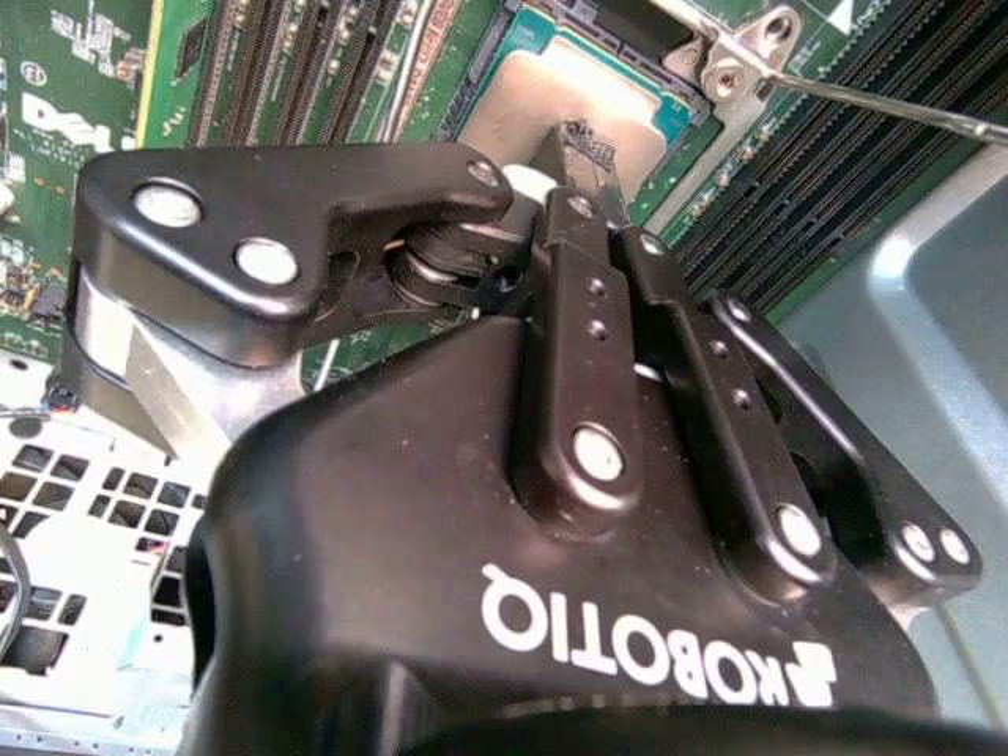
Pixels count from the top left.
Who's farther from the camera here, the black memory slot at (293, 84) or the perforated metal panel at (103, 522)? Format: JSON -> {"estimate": "perforated metal panel"}
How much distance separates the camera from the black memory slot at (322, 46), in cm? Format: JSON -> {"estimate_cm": 13.2}
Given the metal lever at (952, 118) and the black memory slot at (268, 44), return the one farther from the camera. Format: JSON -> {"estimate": "black memory slot"}
